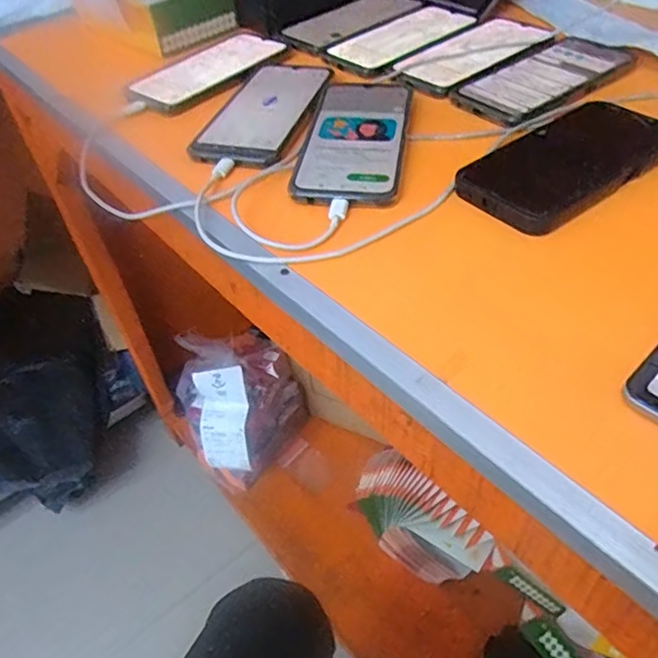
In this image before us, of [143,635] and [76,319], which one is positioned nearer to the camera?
[143,635]

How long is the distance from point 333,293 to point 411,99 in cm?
23.8

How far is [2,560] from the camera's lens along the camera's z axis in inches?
44.12

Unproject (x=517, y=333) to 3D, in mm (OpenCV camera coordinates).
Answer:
(104, 3, 321)

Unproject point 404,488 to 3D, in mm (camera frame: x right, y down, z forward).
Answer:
(101, 213, 773)

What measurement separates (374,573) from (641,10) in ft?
2.75

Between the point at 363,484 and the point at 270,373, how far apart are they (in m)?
0.27

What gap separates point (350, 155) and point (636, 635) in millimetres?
346

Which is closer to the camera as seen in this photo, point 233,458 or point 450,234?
point 450,234

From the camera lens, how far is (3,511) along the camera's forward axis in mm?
1147

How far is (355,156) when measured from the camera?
440 mm

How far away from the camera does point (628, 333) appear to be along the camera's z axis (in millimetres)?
309

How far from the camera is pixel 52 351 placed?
1.26 meters

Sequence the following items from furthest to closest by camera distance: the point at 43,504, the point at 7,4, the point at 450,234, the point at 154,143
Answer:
the point at 43,504 → the point at 7,4 → the point at 154,143 → the point at 450,234

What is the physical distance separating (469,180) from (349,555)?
728 mm

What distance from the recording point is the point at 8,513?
115.9cm

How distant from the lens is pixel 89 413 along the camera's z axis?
4.119ft

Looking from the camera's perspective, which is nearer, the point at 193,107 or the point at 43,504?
the point at 193,107

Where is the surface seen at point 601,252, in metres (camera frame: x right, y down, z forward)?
(0.167, -0.047, 0.355)

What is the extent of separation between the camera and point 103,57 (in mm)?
684

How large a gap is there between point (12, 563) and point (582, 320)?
118.7 centimetres

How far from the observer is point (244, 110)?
0.51m

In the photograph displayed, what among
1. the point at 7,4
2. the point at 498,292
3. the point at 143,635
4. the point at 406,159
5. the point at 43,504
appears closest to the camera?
the point at 498,292
